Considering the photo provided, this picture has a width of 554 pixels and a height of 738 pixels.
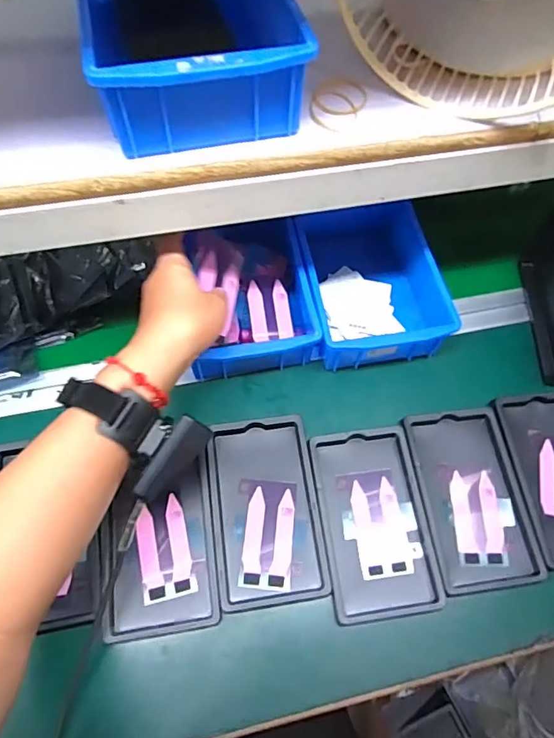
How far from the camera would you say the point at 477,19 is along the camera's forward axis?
1.130ft

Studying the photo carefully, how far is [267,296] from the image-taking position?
0.51 m

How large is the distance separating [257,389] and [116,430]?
7.19 inches

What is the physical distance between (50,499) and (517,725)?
0.67 metres

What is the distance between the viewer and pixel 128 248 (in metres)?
0.56

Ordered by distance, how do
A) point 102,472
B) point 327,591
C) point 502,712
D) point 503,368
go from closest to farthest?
point 102,472 < point 327,591 < point 503,368 < point 502,712

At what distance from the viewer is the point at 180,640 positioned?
0.41 metres

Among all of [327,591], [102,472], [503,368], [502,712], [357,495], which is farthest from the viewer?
[502,712]

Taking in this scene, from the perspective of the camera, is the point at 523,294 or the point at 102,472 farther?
the point at 523,294

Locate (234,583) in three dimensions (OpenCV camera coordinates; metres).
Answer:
(-0.035, 0.180, 0.422)

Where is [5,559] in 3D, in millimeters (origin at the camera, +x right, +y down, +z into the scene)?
(-158, 112, 298)

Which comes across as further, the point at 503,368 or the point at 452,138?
the point at 503,368

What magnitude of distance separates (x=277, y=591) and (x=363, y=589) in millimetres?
73

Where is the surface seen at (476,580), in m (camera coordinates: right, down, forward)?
(0.172, 0.182, 0.428)

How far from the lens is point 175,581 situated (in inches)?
16.62

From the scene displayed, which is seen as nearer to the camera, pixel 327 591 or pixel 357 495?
pixel 327 591

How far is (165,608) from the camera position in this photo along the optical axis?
1.358ft

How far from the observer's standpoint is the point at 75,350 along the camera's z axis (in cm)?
53.2

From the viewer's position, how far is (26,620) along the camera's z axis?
12.14 inches

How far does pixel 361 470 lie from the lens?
470 millimetres

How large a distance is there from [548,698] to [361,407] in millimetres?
537

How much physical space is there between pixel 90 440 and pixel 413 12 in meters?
0.37

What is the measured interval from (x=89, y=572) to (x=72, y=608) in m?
0.03
